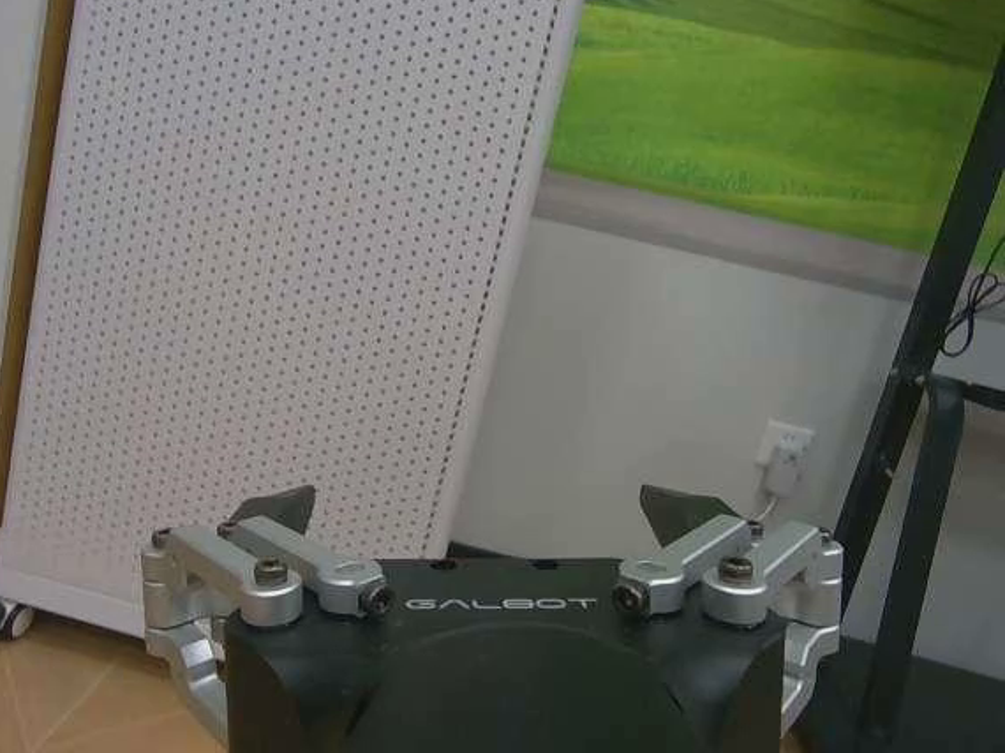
the wall socket at (x=783, y=452) / the caster at (x=7, y=619) distance: 1.210 m
the wall socket overall length: 0.128 m
nearer the camera, the caster or the wall socket: The caster
